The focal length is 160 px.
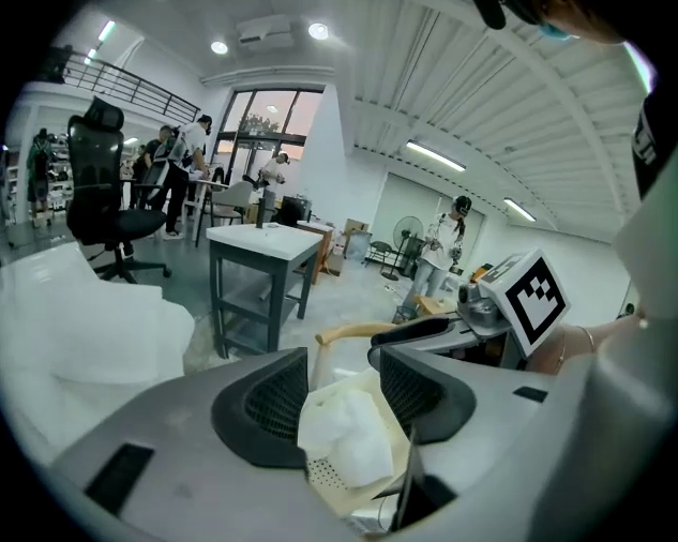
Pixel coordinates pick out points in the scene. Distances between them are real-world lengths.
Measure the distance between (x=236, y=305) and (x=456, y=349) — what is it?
845 mm

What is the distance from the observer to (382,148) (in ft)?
10.739

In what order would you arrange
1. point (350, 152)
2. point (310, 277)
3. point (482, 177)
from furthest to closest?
point (350, 152) > point (482, 177) > point (310, 277)

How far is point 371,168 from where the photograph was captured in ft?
12.518

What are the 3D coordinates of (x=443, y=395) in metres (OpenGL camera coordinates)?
(0.043, -0.052, -0.050)

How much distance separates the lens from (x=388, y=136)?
104.75 inches

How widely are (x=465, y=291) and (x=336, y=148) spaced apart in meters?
4.814

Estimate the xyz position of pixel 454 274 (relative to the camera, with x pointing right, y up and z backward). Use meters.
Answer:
(3.633, -0.126, -4.432)

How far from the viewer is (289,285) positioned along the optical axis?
107.4 centimetres

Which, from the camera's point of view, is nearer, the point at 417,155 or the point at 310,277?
the point at 310,277

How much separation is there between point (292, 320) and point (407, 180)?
174.78 inches

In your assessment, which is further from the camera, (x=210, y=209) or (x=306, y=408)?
(x=210, y=209)

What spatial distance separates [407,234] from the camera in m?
3.451

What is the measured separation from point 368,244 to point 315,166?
2.548 metres

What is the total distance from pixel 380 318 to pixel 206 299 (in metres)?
1.684

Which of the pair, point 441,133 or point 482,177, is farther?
point 482,177

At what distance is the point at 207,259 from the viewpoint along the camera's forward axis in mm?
1336

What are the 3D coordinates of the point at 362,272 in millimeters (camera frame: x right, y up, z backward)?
(491, -34, -3336)

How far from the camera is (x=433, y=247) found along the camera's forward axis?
1.572 metres

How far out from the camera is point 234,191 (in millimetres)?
1357

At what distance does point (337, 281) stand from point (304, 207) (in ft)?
6.439

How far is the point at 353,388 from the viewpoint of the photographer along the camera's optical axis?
0.396 meters

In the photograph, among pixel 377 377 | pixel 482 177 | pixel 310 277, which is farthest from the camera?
pixel 482 177
